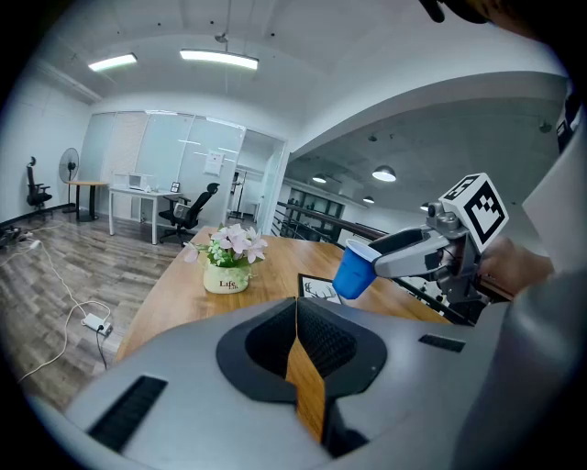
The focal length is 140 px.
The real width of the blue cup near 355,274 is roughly 5.0 cm.
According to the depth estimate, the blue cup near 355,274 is 17.2 cm from the camera.
